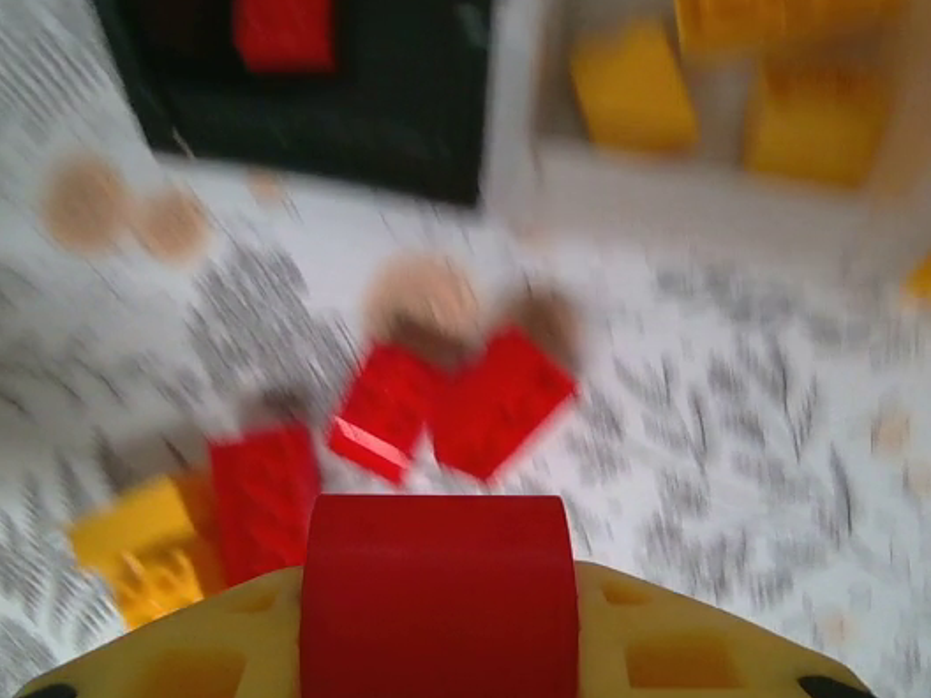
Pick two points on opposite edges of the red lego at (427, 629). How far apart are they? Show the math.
Actual size: about 2.9 cm
Opposite edges: (300, 629), (577, 629)
Size in pixels = 577 - 300 = 277 px
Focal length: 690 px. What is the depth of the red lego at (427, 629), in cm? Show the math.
Depth = focal length * actual size / size in pixels = 690 * 2.9 / 277 = 7.2 cm
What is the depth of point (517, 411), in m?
0.216
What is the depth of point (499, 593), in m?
0.071
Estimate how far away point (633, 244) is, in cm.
23.8
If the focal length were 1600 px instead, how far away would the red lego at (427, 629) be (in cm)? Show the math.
Depth = focal length * actual size / size in pixels = 1600 * 2.9 / 277 = 16.8 cm
